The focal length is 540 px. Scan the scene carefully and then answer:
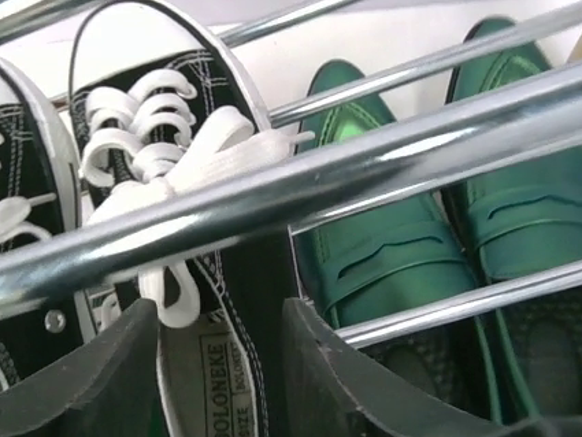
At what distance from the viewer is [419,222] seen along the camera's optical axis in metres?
0.34

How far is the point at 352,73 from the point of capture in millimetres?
377

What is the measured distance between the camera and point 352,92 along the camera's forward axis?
0.874ft

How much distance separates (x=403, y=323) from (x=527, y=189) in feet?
0.49

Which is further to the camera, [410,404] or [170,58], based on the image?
[170,58]

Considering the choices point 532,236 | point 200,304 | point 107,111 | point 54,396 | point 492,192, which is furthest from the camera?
point 492,192

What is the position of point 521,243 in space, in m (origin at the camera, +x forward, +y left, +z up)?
(0.313, -0.127, -0.014)

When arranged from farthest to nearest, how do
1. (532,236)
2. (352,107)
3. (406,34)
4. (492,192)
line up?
(406,34) → (352,107) → (492,192) → (532,236)

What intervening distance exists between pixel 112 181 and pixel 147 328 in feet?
0.27

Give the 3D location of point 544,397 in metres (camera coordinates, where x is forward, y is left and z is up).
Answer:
(0.338, -0.153, -0.109)

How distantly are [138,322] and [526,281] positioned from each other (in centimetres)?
16.7

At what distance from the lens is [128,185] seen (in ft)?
0.55

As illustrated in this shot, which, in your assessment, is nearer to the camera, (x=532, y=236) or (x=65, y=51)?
(x=532, y=236)

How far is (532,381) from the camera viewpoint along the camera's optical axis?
341 mm

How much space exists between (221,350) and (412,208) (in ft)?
0.65

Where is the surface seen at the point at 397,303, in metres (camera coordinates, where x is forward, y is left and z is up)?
(0.311, -0.060, -0.048)

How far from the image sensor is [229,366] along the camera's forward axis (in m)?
0.18

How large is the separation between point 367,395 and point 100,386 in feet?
0.14

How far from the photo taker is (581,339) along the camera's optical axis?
349 millimetres

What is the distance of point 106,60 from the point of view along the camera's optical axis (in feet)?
0.75

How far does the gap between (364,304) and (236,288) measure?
0.505ft

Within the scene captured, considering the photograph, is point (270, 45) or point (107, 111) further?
point (270, 45)

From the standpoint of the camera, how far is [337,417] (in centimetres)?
8.2
